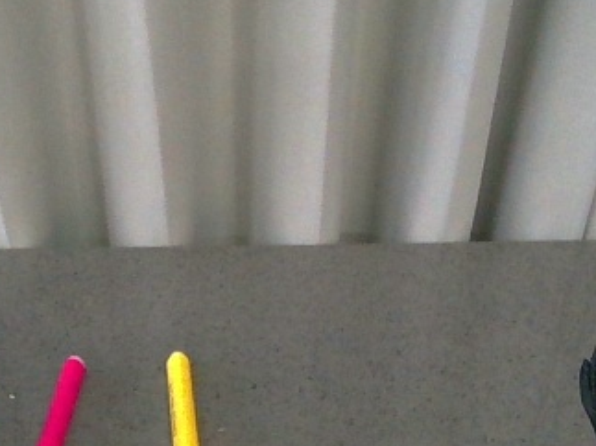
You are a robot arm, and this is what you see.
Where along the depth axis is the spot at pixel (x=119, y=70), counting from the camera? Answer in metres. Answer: 0.577 metres.
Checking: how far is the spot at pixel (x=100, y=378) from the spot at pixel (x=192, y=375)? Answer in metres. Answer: 0.064 metres.
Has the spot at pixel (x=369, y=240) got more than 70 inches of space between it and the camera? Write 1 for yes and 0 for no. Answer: 0
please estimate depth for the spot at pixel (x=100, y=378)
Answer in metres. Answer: 0.505 metres.
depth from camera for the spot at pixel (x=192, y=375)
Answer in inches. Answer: 20.3 inches.
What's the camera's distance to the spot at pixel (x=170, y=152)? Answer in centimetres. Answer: 61.9 centimetres.
